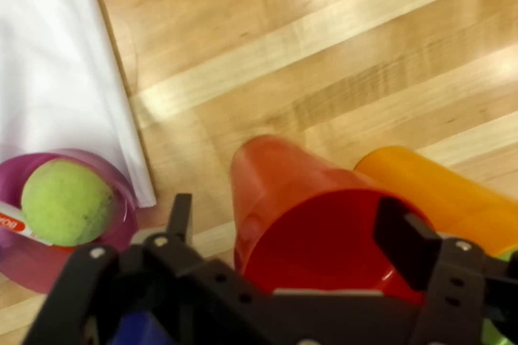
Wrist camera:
<question>To make the orange tumbler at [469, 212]'s bounding box enclose the yellow-green ball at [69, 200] as well, do you extend it on the left or right side?</question>
<answer>left</answer>
<question>Which side edge of the image does the yellow-green ball fail to be nearer to than the orange tumbler, left or right?</question>
<answer>right</answer>
<question>I want a half-size crop that includes the part of the purple bowl at [28, 261]. Which half do I discard, right or left?</question>
<answer>right</answer>
